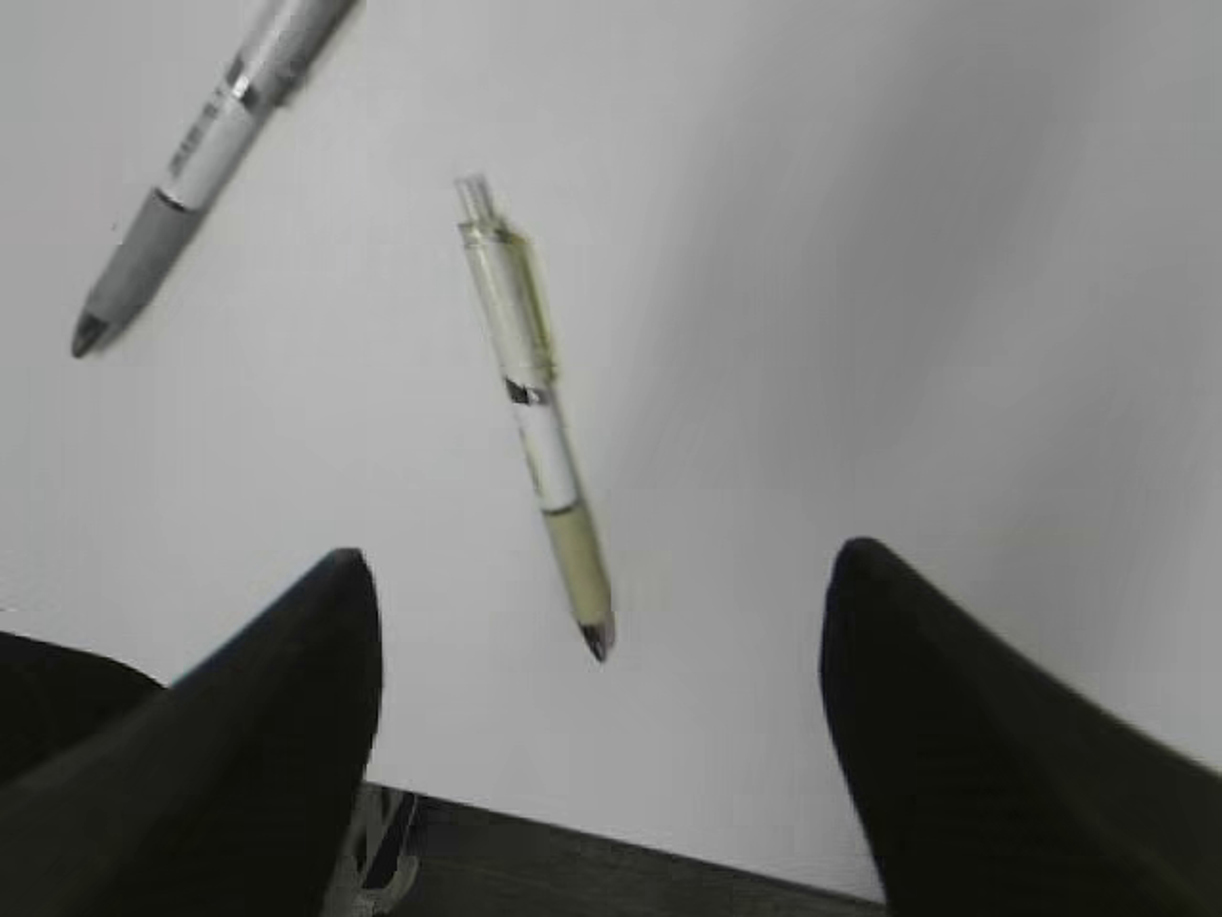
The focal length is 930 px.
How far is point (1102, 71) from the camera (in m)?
0.236
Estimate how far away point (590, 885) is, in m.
1.069
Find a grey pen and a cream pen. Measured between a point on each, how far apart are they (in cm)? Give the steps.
Grey pen: at (201, 163), depth ≈ 23.3 cm
Cream pen: at (535, 411), depth ≈ 25.8 cm
Offset across the image ≈ 10.1 cm
Depth offset = 25.8 − 23.3 = 2.5 cm
Distance = √(offset across the image² + depth offset²) = √(10.1² + 2.5²) = 10.4 cm
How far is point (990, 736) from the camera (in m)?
0.078
